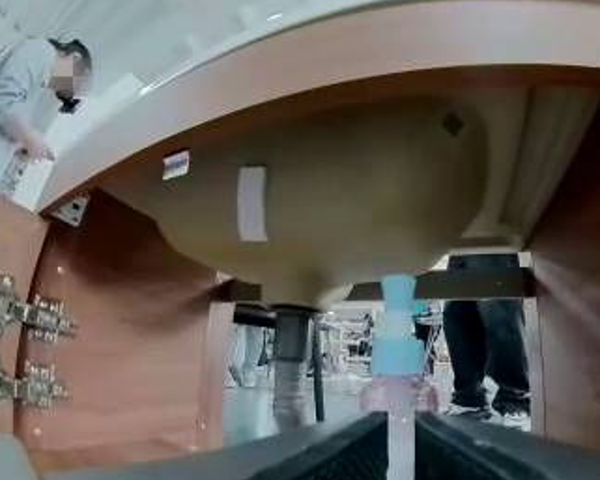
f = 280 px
[request] Determine whether pixel (273,219) is located at a distance greater than 4 inches from the camera.
[reply] Yes
[request] Camera-to-bottle range in inches?
[reply] 5.3
